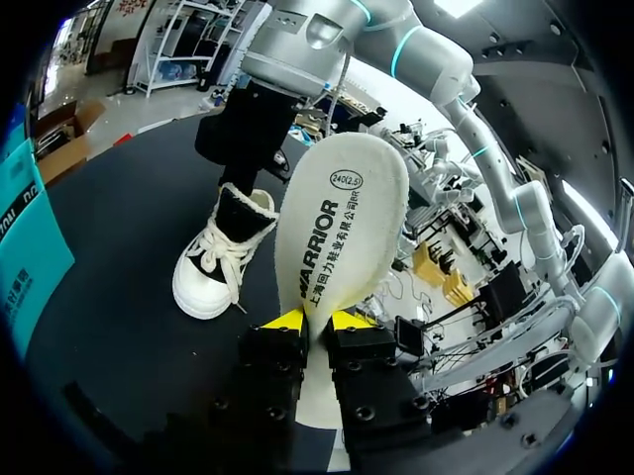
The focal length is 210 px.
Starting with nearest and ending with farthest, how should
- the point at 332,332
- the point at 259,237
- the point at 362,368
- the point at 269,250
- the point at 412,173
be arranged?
1. the point at 362,368
2. the point at 332,332
3. the point at 259,237
4. the point at 269,250
5. the point at 412,173

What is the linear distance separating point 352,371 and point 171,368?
25.0 centimetres

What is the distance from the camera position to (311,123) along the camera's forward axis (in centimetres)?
133.9

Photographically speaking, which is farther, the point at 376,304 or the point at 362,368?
the point at 376,304

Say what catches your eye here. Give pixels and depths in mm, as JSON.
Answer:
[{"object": "insole", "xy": [342, 227], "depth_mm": 98}]

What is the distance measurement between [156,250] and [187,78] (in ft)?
12.489

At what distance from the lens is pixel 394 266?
2.061 m

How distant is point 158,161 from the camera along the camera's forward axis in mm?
352

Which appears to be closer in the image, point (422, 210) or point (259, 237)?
point (259, 237)

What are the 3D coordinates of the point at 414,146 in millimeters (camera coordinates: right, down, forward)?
(783, -704, 1489)

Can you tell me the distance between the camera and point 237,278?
0.865 ft

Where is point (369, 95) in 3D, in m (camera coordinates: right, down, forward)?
(1.031, -2.828, 3.560)

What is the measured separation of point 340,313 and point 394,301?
1855 millimetres

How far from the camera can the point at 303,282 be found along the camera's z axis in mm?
105

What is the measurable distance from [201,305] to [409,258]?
230.3 cm

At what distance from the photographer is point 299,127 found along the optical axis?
1.356 m

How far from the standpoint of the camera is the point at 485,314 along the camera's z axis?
2.421 metres

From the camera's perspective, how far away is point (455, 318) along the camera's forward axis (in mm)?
2085
